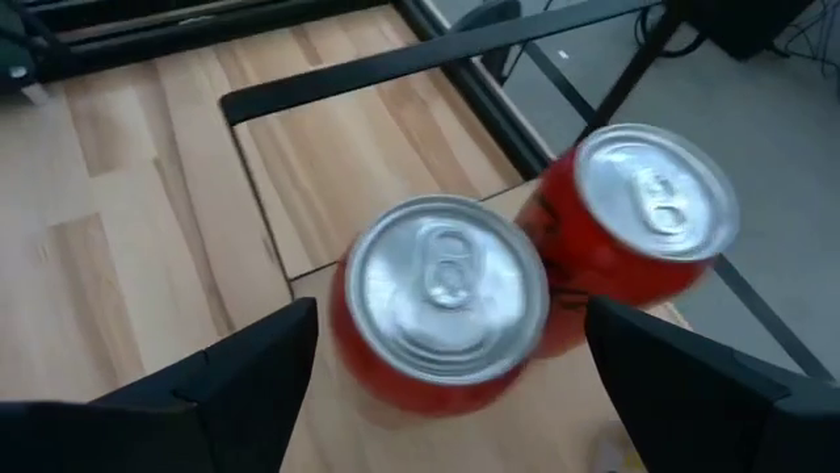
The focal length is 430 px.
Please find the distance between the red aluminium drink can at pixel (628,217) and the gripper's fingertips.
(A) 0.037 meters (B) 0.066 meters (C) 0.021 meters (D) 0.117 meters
(B)
